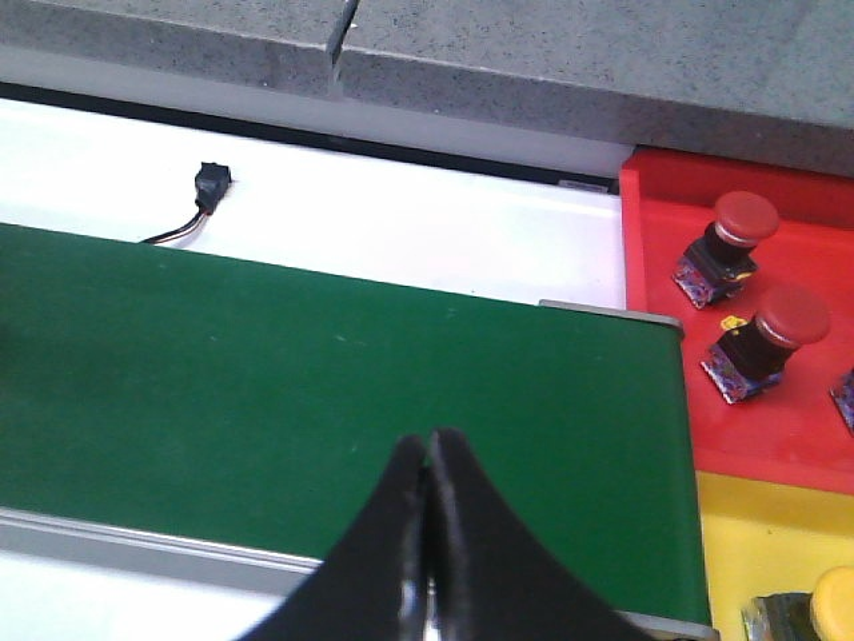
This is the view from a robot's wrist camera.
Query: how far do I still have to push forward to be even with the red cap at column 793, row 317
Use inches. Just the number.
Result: 9.0
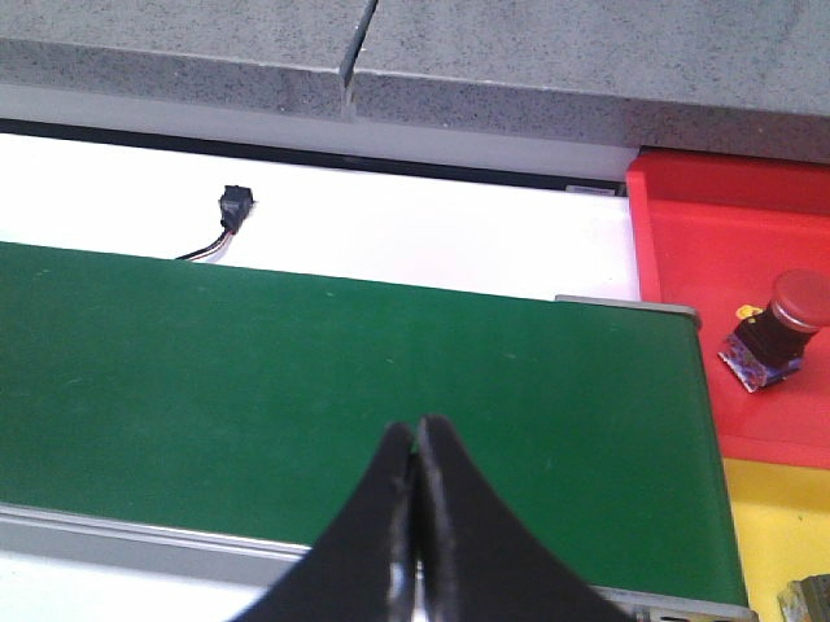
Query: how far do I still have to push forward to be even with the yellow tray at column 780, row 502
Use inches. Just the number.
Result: 7.5
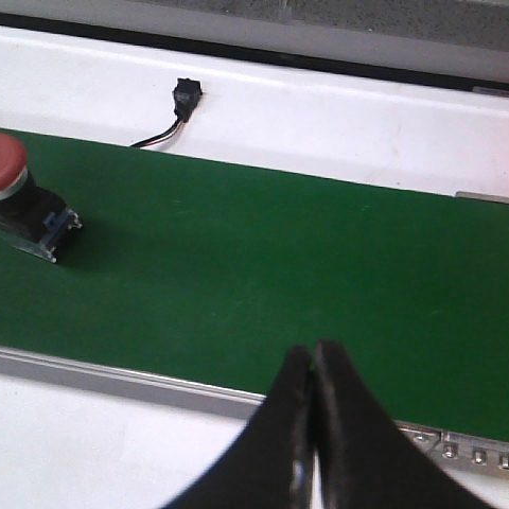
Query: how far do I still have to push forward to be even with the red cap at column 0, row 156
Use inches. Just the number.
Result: 6.4
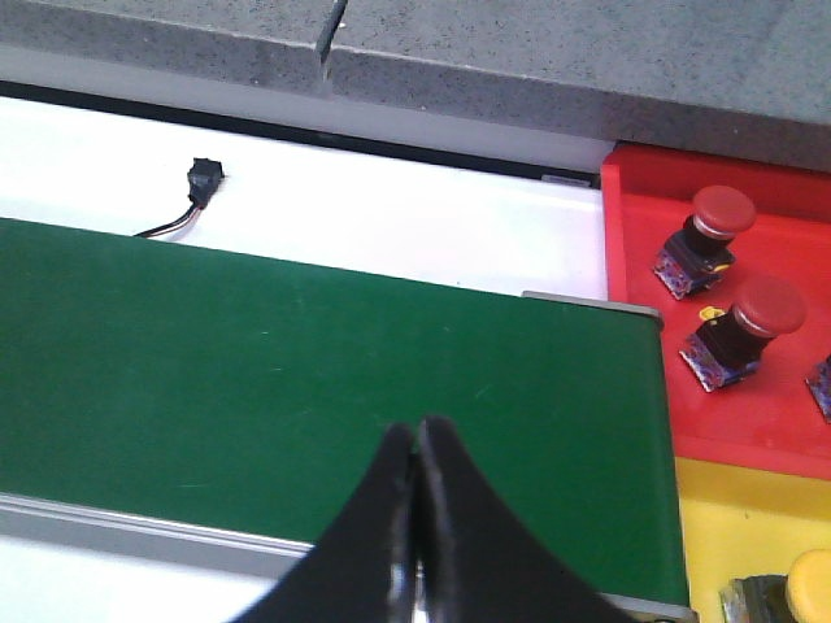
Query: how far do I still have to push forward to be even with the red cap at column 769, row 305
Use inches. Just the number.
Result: 9.1
